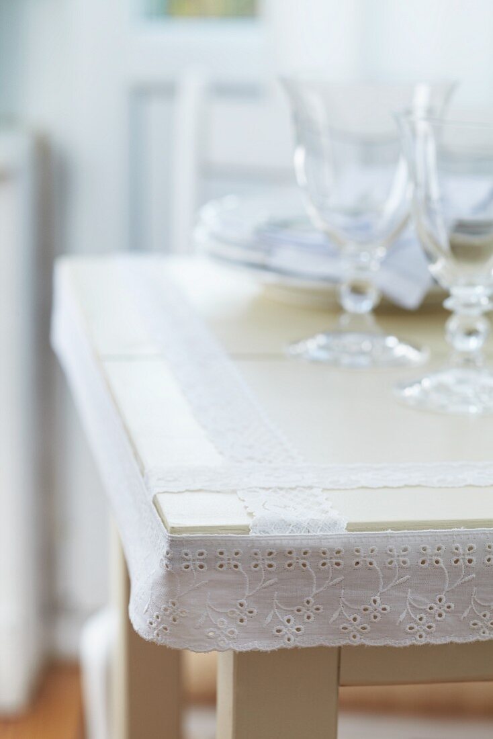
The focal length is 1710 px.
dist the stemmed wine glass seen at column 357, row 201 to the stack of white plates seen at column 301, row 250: 14.8 cm
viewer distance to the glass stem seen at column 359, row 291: 107.1 cm
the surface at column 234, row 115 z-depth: 152.4 cm
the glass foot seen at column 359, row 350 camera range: 104.0 cm
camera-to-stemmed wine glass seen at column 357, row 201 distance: 99.8 cm
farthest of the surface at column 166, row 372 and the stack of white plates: the stack of white plates
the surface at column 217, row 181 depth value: 153.4 cm
